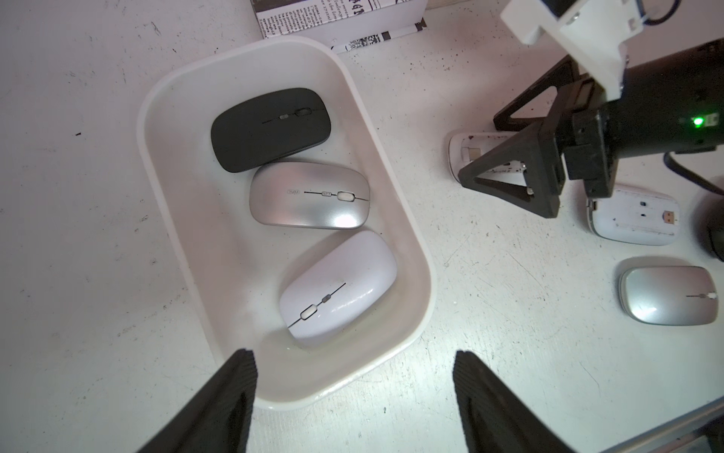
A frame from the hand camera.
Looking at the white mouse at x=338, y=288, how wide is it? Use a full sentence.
From the image, the width of the white mouse at x=338, y=288 is estimated at 5.8 cm.
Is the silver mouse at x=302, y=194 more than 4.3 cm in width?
yes
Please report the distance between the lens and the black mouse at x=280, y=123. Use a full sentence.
Relative to the camera, the black mouse at x=280, y=123 sits at a depth of 23.7 cm.
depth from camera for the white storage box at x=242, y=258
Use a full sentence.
Looking through the camera, the white storage box at x=242, y=258 is about 23.6 cm away.
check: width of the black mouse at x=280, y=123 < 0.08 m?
yes
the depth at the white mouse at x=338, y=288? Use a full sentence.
The camera sees the white mouse at x=338, y=288 at a depth of 22.0 cm.
